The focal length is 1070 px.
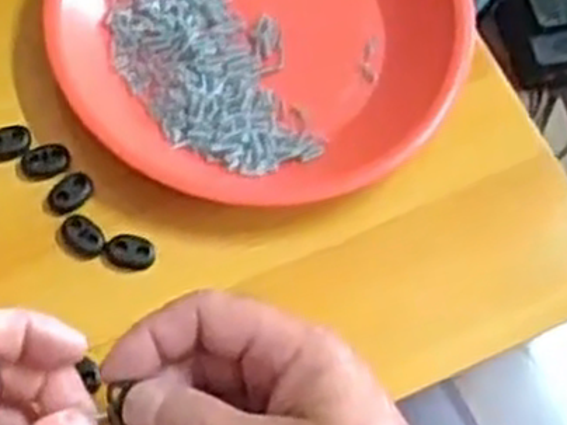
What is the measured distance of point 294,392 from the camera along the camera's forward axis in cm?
37.0

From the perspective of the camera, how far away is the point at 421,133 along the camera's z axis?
490 millimetres

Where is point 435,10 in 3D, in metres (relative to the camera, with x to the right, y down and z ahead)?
(0.070, -0.094, 0.510)

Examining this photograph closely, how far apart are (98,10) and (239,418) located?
0.228 m

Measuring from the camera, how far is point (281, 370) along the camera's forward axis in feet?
1.226

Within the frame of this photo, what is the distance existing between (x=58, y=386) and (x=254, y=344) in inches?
2.84

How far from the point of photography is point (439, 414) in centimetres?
53.5

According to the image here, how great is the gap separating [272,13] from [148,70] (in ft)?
0.240

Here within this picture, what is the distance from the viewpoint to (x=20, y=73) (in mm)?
502

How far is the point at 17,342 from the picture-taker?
35.8 cm

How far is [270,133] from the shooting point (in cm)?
49.5

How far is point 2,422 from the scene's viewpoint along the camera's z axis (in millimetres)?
382

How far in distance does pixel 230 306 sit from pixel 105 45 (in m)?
0.179

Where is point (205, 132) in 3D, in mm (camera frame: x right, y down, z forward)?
(-36, -37, 490)

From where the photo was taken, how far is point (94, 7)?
1.656ft

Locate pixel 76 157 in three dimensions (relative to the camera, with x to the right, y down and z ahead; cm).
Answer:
(-9.8, -2.6, 49.9)

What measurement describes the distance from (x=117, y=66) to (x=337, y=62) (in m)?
0.108
